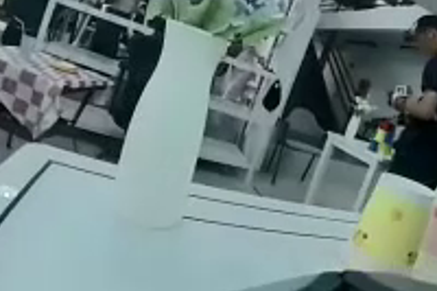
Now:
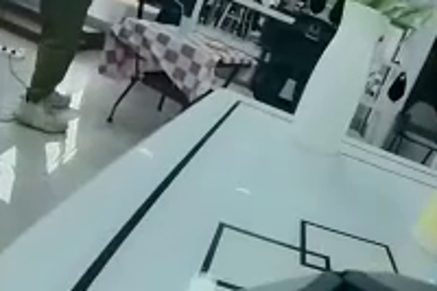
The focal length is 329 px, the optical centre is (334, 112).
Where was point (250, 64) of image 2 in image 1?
[105, 85]
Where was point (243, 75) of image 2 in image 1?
[99, 98]
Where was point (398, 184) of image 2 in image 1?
[263, 250]
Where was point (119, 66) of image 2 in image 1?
out of view
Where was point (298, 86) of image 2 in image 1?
hidden
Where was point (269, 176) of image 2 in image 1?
out of view
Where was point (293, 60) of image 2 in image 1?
hidden
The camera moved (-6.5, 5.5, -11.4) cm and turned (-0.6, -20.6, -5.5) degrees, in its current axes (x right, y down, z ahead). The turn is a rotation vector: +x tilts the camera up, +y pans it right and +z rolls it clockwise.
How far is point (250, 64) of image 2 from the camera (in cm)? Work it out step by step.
Match in image 1: (105, 85)
Lens distortion: too large to triangulate
Depth by eye: about 219.3 cm
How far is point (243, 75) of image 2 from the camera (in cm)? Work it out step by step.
Match in image 1: (99, 98)
Lens distortion: too large to triangulate
Depth by eye: about 227.2 cm
